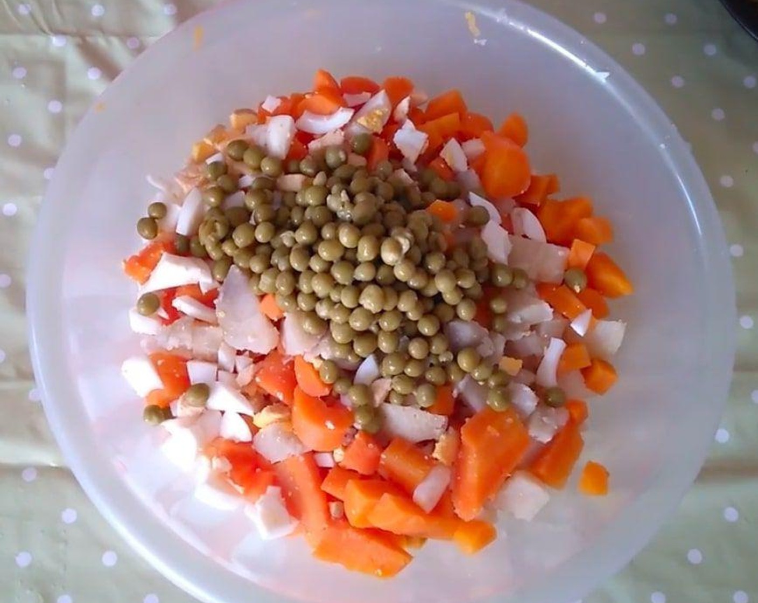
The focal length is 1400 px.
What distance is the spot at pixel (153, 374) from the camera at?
21in.
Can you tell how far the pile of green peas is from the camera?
20in.
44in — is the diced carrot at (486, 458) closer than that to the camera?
Yes.
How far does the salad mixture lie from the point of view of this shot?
20in.
